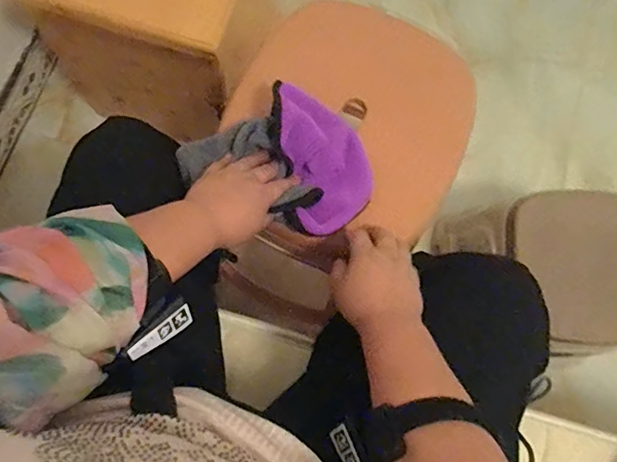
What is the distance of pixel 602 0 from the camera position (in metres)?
1.224

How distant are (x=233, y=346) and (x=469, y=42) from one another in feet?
3.086

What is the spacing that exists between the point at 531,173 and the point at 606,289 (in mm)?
448

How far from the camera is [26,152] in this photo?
103.2 cm

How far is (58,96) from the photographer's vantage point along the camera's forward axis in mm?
1096

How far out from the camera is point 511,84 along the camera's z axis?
3.865 ft

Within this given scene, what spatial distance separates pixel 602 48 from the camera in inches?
47.58

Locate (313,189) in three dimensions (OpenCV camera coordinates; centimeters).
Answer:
(0.5, -4.4, 53.6)

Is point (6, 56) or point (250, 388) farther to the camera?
point (6, 56)

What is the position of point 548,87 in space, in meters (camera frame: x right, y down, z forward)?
(0.555, -0.334, 1.191)

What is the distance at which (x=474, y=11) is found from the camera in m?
1.195

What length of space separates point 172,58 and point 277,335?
55.0 centimetres

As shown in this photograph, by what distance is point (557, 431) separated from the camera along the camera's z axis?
567 mm

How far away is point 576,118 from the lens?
1.194 metres

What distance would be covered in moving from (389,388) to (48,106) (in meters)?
1.036

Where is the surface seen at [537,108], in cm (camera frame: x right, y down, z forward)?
(52.8, -28.4, 118.7)

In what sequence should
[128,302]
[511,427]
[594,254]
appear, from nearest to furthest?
1. [128,302]
2. [511,427]
3. [594,254]

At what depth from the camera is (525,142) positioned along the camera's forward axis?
3.849 feet

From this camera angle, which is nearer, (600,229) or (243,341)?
(243,341)

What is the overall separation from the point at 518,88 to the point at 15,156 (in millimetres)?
1132

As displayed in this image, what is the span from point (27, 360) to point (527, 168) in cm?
112.7

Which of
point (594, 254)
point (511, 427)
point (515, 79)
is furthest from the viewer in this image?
point (515, 79)

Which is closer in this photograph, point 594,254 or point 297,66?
point 297,66
